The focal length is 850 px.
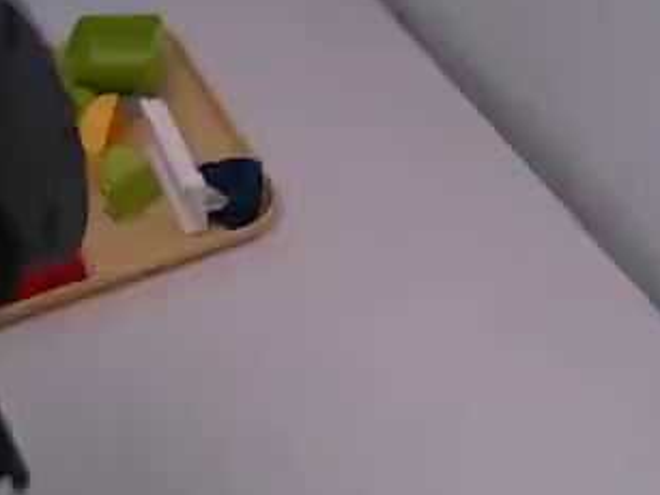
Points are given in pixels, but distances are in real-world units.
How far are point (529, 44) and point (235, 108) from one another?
21.7 centimetres

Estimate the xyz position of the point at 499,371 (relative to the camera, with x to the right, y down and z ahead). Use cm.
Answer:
(9.4, 6.9, 46.2)

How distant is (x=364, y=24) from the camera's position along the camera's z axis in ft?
2.38

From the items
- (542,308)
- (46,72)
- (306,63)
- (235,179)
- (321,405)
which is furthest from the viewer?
(306,63)

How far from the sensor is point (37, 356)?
18.96 inches

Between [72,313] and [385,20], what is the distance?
37.6cm

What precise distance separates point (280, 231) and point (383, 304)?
91 mm

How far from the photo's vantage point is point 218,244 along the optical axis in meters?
0.53

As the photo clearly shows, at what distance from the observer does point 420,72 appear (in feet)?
2.21

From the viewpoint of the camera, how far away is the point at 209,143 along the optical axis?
610 mm

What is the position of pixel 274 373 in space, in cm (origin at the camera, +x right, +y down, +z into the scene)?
(-3.1, 7.0, 46.7)

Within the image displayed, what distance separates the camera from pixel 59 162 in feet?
0.62

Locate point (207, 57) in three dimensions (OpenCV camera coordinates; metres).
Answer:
(-0.098, -0.151, 0.699)

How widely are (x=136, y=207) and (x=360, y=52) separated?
23.9 cm

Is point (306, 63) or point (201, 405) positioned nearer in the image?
point (201, 405)

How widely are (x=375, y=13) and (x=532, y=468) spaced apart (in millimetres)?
447

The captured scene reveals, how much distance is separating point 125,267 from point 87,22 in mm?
221

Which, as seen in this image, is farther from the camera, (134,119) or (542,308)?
(134,119)

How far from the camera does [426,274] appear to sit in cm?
51.7

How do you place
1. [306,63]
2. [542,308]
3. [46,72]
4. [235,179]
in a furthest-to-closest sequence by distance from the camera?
[306,63] → [235,179] → [542,308] → [46,72]

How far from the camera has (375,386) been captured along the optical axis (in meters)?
0.46

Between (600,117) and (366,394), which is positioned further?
(600,117)

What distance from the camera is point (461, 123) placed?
0.62 metres
